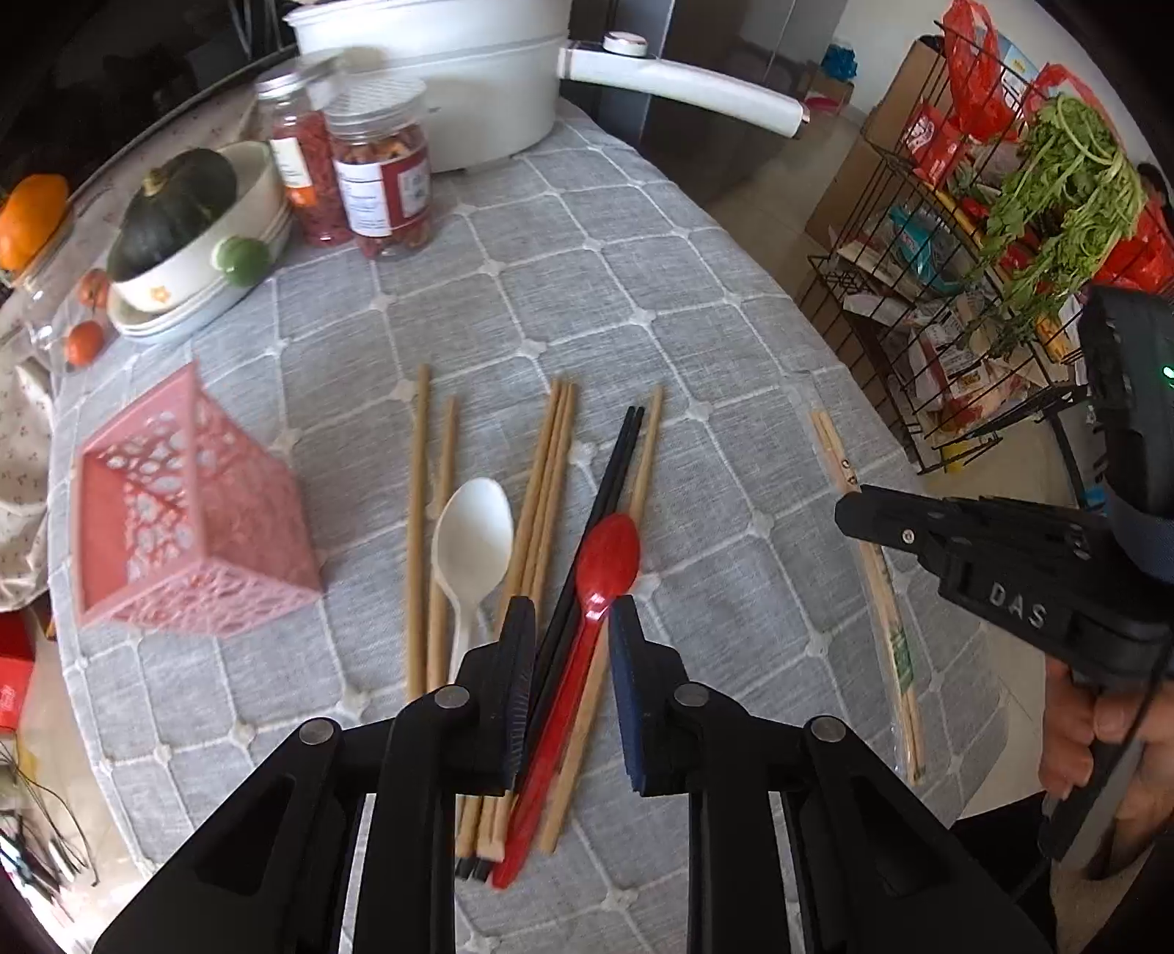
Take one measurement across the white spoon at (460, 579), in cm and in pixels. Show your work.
True size ≈ 3.0 cm
Edges: (433, 578), (499, 581)
Size in pixels = √((499 - 433)² + (581 - 578)²) = 66 px
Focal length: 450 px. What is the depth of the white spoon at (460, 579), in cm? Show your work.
Depth = focal length · true size / size in pixels = 450 · 3.0 / 66 = 20.5 cm
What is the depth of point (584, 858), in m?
0.158
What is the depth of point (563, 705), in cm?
18.0
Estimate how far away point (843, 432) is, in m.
0.247
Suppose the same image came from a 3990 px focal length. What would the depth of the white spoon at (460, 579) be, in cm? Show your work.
Depth = focal length · true size / size in pixels = 3990 · 3.0 / 66 = 181.4 cm
